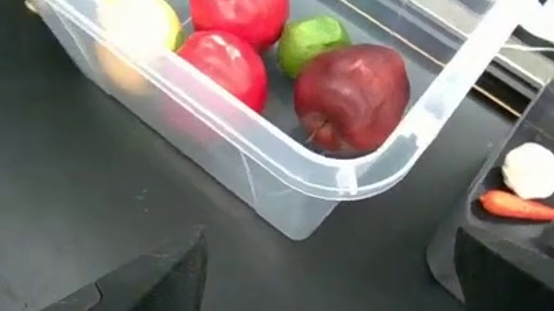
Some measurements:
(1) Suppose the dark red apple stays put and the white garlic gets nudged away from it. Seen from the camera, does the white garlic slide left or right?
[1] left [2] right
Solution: 2
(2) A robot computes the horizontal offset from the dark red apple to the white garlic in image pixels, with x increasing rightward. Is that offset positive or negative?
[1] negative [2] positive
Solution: 2
